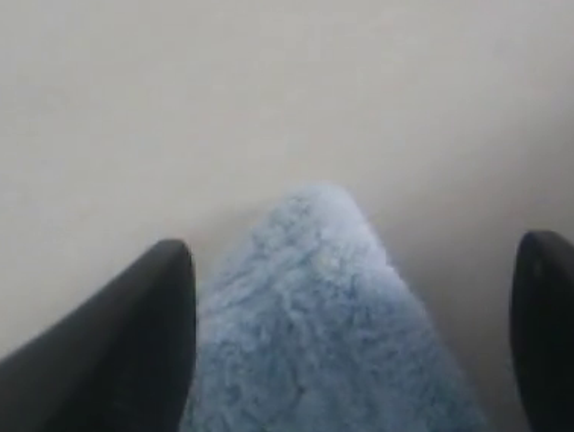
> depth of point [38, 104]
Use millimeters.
184
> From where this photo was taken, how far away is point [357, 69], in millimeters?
163
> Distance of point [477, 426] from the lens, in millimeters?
131
